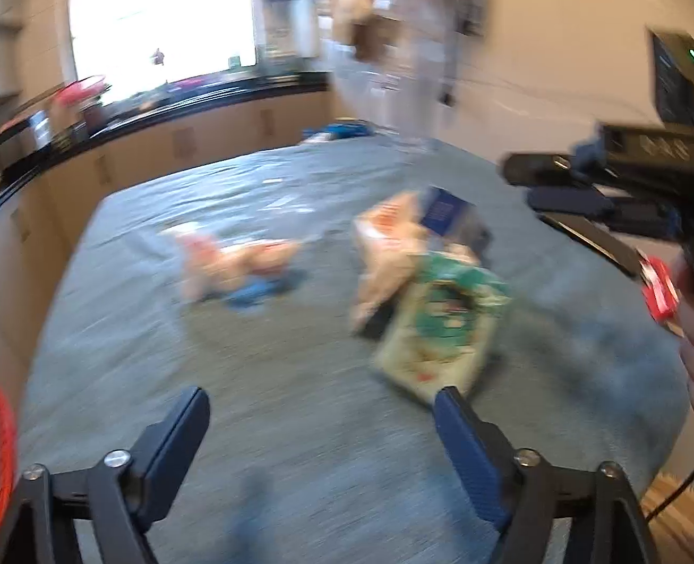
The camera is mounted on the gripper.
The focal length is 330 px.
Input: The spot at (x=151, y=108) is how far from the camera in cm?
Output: ~143.3 cm
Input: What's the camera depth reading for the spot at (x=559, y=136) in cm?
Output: ~51.3 cm
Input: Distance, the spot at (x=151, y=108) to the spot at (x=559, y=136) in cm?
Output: ~193.0 cm
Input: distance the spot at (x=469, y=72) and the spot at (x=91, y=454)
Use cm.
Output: ~94.0 cm
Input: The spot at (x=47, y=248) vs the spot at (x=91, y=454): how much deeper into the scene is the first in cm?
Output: ~82.5 cm
